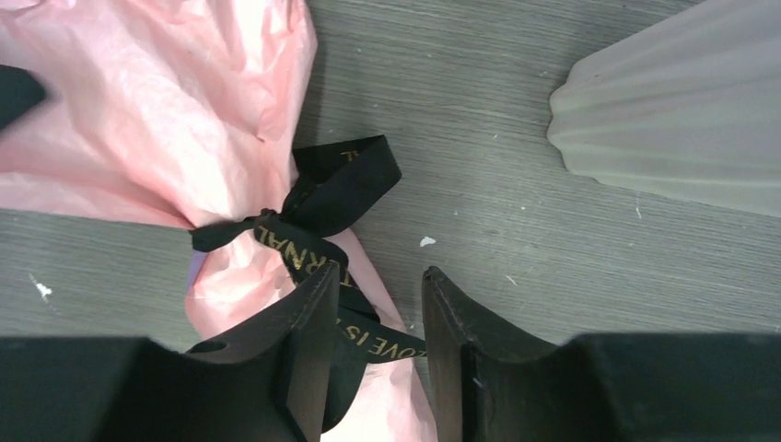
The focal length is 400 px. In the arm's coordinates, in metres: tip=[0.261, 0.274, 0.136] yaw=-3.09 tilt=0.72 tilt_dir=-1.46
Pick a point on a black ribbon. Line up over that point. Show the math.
Black ribbon: pixel (323, 198)
Spot straight below the gripper: (389, 225)
Gap right in the picture ≈ -0.030 m
Gap up in the picture ≈ 0.025 m
Picture right, in the arm's axes = (cos(yaw), sin(yaw)) = (cos(-3.09), sin(-3.09)) = (-0.999, -0.052)
Picture up, in the arm's axes = (-sin(yaw), cos(yaw)) = (0.052, -0.999)
Move = gap right × picture right + gap up × picture up = -0.030 × (-0.999, -0.052) + 0.025 × (0.052, -0.999) = (0.031, -0.023) m
New position = tip + move = (0.261, 0.274) + (0.031, -0.023) = (0.292, 0.251) m
Length of the move = √(0.031² + (-0.023)²) = 0.039 m
Already lined up (within 0.02 m)? 0.039 ≥ 0.02, so no
